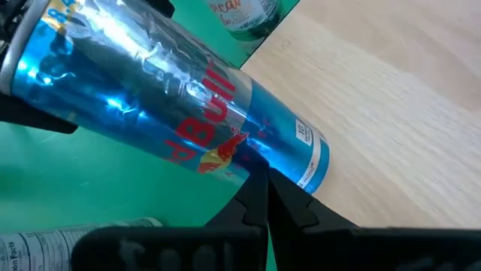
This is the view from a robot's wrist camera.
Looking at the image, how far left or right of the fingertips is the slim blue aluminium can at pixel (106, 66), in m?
left 0.054 m
